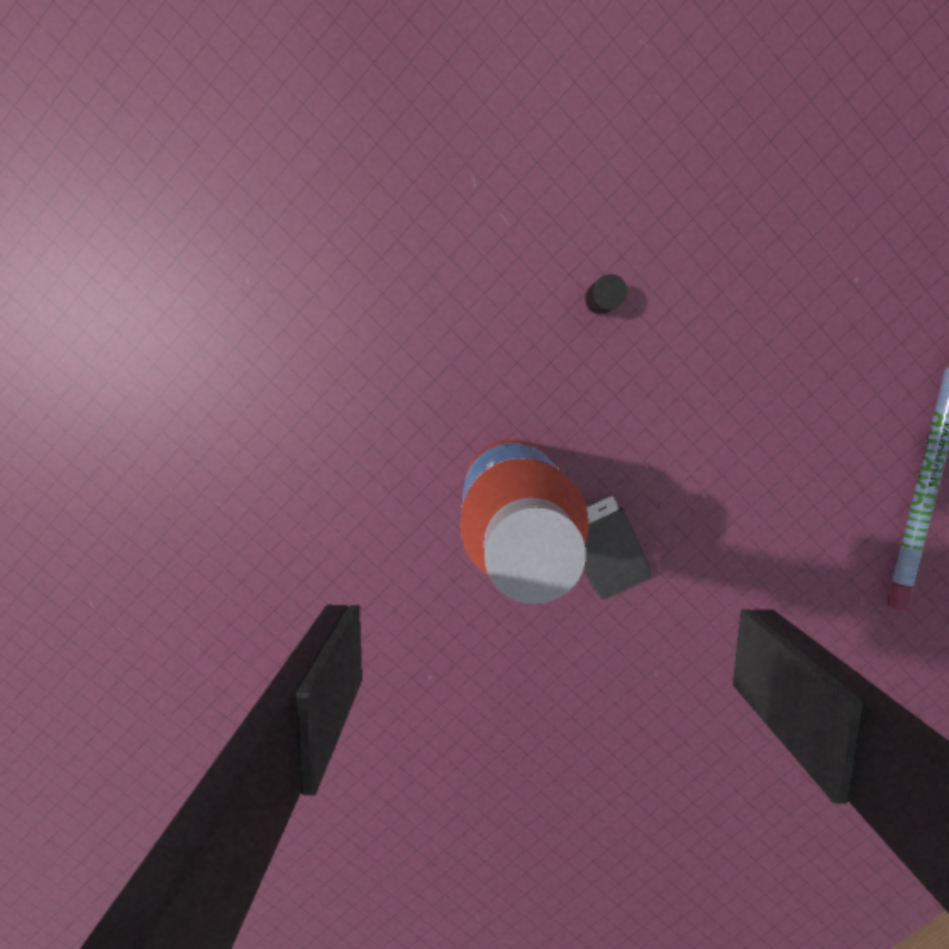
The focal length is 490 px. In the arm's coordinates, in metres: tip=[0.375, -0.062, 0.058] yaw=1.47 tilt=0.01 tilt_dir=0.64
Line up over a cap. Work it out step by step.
Cap: at (605, 294)
Spot straight below the gripper: (529, 580)
Offset right in the picture ≈ 0.040 m
Offset up in the picture ≈ 0.098 m
Picture right, in the arm's axes = (cos(yaw), sin(yaw)) = (cos(1.47), sin(1.47)) = (0.101, 0.995)
Picture up, in the arm's axes = (-sin(yaw), cos(yaw)) = (-0.995, 0.101)
Move = offset right × picture right + offset up × picture up = 0.040 × (0.101, 0.995) + 0.098 × (-0.995, 0.101) = (-0.093, 0.050) m
Goal = tip + move = (0.375, -0.062) + (-0.093, 0.050) = (0.282, -0.012) m
Length of the move = √((-0.093)² + 0.050²) = 0.106 m
Lined up to begin with (within 0.02 m)? 0.106 ≥ 0.02, so no
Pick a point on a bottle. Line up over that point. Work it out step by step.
Bottle: at (524, 522)
Spot straight below the gripper: (529, 580)
Offset right in the picture ≈ -0.003 m
Offset up in the picture ≈ 0.018 m
Picture right, in the arm's axes = (cos(yaw), sin(yaw)) = (cos(1.47), sin(1.47)) = (0.101, 0.995)
Picture up, in the arm's axes = (-sin(yaw), cos(yaw)) = (-0.995, 0.101)
Move = offset right × picture right + offset up × picture up = -0.003 × (0.101, 0.995) + 0.018 × (-0.995, 0.101) = (-0.018, -0.001) m
Goal = tip + move = (0.375, -0.062) + (-0.018, -0.001) = (0.357, -0.063) m
Length of the move = √((-0.018)² + (-0.001)²) = 0.018 m
Lined up to begin with (within 0.02 m)? 0.018 < 0.02, so yes
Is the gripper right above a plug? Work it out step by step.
Plug: at (612, 549)
Spot straight below the gripper: (529, 580)
Offset right in the picture ≈ 0.053 m
Offset up in the picture ≈ -0.024 m, after correcting for the viewing angle (in raw pixels, the point is above the landing spot)
Picture right, in the arm's axes = (cos(yaw), sin(yaw)) = (cos(1.47), sin(1.47)) = (0.101, 0.995)
Picture up, in the arm's axes = (-sin(yaw), cos(yaw)) = (-0.995, 0.101)
Move = offset right × picture right + offset up × picture up = 0.053 × (0.101, 0.995) + (-0.024) × (-0.995, 0.101) = (0.029, 0.050) m
Goal = tip + move = (0.375, -0.062) + (0.029, 0.050) = (0.404, -0.012) m
Length of the move = √(0.029² + 0.050²) = 0.058 m
Lined up (within 0.02 m)? 0.058 ≥ 0.02, so no
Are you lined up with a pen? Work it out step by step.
Pen: at (922, 502)
Spot straight below the gripper: (529, 580)
Offset right in the picture ≈ 0.205 m
Offset up in the picture ≈ 0.001 m
Picture right, in the arm's axes = (cos(yaw), sin(yaw)) = (cos(1.47), sin(1.47)) = (0.101, 0.995)
Picture up, in the arm's axes = (-sin(yaw), cos(yaw)) = (-0.995, 0.101)
Move = offset right × picture right + offset up × picture up = 0.205 × (0.101, 0.995) + 0.001 × (-0.995, 0.101) = (0.020, 0.204) m
Goal = tip + move = (0.375, -0.062) + (0.020, 0.204) = (0.395, 0.142) m
Length of the move = √(0.020² + 0.204²) = 0.205 m
Lined up (within 0.02 m)? 0.205 ≥ 0.02, so no
